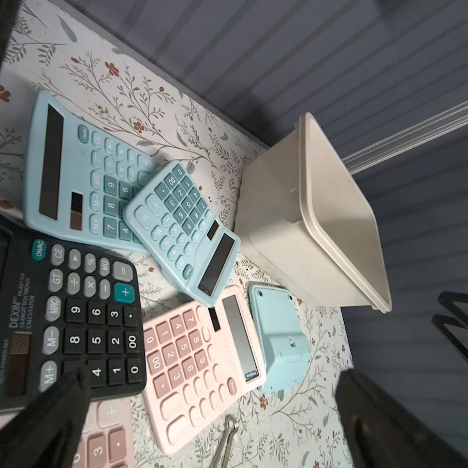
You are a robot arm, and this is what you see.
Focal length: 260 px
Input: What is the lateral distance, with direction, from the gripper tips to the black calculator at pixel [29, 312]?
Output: That's 0.126 m to the left.
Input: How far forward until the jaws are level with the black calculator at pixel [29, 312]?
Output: 0.079 m forward.
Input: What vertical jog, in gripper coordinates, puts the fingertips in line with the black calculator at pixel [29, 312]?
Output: Move the gripper 0.041 m down.
